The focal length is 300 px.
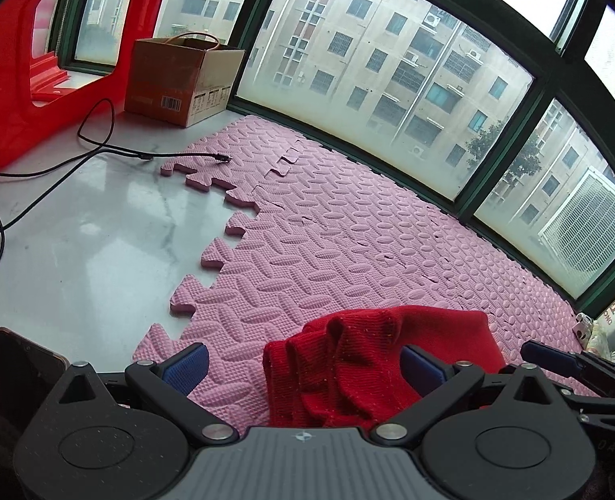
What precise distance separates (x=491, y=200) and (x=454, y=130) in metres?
0.20

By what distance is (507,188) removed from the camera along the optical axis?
589mm

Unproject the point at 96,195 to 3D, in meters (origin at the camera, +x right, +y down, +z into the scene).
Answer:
(-0.230, -0.065, 0.263)

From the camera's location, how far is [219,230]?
0.978 feet

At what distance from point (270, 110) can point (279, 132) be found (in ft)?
0.35

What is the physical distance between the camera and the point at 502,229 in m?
0.65

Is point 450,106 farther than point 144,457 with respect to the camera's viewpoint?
Yes

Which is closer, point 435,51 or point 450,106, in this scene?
point 435,51

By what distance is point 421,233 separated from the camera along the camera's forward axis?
46.4cm

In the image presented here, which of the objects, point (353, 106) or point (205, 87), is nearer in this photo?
point (205, 87)

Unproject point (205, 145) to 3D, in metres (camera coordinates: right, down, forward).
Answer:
(-0.151, -0.157, 0.409)

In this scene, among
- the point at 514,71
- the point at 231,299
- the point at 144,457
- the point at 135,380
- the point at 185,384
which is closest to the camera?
the point at 144,457

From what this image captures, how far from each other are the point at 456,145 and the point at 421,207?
18.8 cm

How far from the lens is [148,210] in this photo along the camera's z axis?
0.28 meters

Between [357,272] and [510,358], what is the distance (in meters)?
0.26

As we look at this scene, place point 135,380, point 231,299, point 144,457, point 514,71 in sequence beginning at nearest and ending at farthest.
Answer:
point 144,457 < point 135,380 < point 231,299 < point 514,71

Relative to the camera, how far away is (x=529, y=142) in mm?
509

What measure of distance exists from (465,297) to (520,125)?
414mm

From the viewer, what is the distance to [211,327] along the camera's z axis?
7.99 inches

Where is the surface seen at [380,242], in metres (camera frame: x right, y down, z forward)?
(0.096, -0.010, 0.386)

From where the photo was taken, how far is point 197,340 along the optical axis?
191mm

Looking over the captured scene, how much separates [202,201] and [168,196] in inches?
1.57

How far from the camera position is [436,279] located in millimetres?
381
